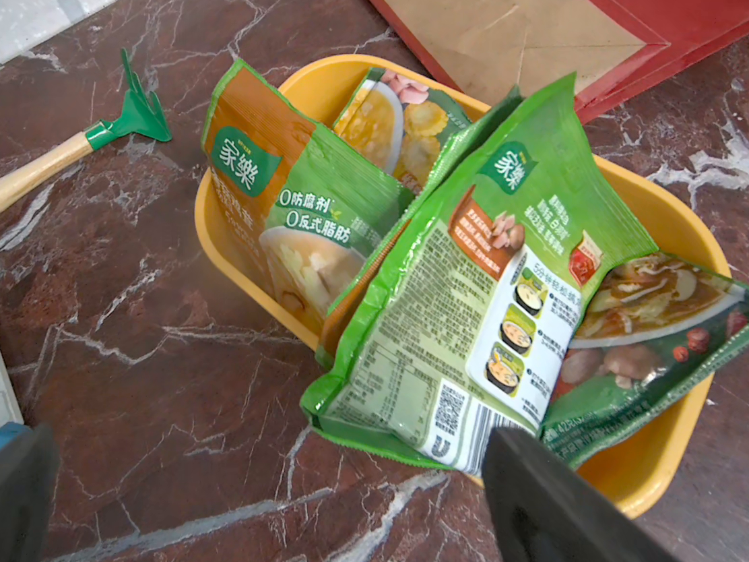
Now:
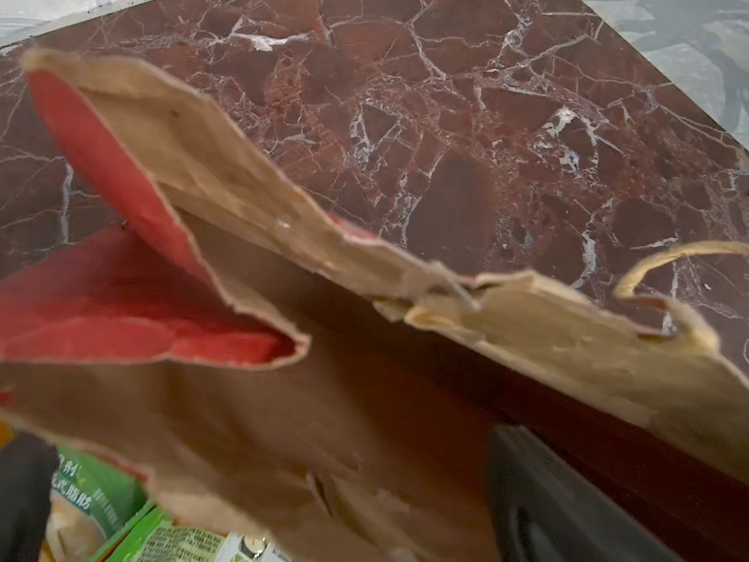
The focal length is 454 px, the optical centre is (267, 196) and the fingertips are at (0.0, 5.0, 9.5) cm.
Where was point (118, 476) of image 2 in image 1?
[376, 194]
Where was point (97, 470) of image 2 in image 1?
[352, 196]
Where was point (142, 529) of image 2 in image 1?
[416, 230]
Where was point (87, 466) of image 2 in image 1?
[340, 197]
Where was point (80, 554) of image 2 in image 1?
[343, 287]
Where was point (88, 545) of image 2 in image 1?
[350, 276]
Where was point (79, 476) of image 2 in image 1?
[333, 210]
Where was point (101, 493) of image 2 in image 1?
[359, 221]
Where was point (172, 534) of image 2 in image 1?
[445, 248]
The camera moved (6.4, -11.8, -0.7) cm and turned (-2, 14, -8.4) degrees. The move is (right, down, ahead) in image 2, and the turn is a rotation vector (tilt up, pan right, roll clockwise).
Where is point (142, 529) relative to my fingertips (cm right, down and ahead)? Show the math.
Same point in image 1: (416, 230)
Lens distortion: small
Corrected for the turn = (416, 230) rotated by (2, -14, 8.4) degrees = (295, 225)
Parallax in y = 225 - 529 = -304 px
Pixels from centre = 225 - 196 = 29 px
Depth = (focal length × move down - pixels from centre × move ahead) / parallax = (454 × (-11.8) - 29 × (-0.7)) / (-304) = (-5357.2 - (-20.3)) / (-304) = -5336.9 / (-304) = 17.6 cm
Right of the camera ≈ -4.8 cm
Down from the camera ≈ 12.1 cm
Offset = (right, down, depth) - fingertips = (-4.8, 12.1, 17.6) - (0.0, 5.0, 9.5) = (-4.8, 7.1, 8.1) cm
Between the fingers? no
